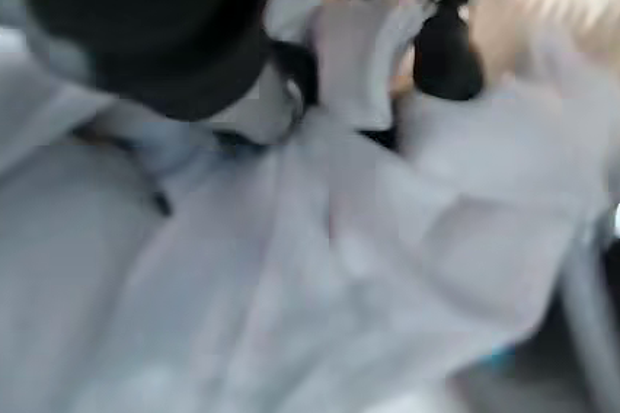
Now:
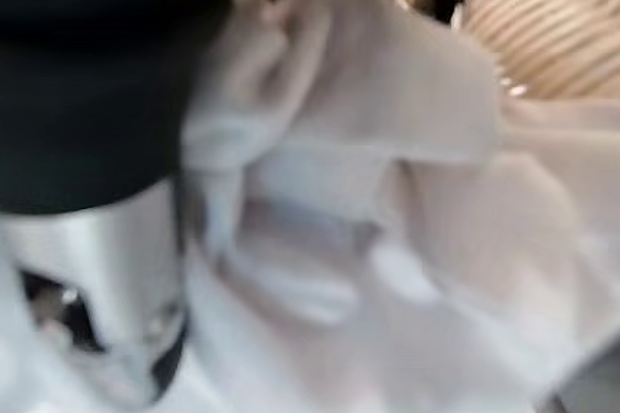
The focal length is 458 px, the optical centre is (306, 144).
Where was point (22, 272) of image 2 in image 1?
on the gripper
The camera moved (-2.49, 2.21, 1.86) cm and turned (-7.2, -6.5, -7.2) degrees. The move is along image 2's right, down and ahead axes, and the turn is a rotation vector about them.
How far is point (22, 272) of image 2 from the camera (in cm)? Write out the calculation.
Match in image 1: it moves with the camera, so can't triangulate
Depth by eye ≈ 8.5 cm
